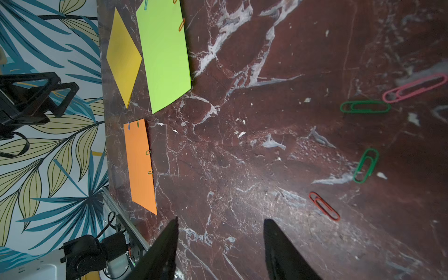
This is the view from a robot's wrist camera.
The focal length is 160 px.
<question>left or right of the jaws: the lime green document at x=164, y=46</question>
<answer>Left for the lime green document at x=164, y=46.</answer>
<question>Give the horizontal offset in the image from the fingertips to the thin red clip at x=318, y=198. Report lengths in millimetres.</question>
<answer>89 millimetres to the right, approximately.</answer>
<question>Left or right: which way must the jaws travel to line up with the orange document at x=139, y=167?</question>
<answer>Left.</answer>
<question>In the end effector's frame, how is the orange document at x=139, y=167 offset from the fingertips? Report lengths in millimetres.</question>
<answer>It's 212 millimetres to the left, 157 millimetres down and 267 millimetres forward.</answer>
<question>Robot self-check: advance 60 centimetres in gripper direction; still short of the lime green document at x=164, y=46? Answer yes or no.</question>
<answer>No</answer>
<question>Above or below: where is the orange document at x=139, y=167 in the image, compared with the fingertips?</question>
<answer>In the image, the orange document at x=139, y=167 is above the fingertips.</answer>
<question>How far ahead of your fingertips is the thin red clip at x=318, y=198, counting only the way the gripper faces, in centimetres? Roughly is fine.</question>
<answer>Something like 4 centimetres.</answer>
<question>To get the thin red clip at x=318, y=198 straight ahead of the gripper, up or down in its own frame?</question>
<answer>For pointing at the thin red clip at x=318, y=198, the required vertical shift in the gripper's own frame is down.</answer>
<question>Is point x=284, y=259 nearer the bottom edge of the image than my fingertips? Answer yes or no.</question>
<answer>Yes.</answer>
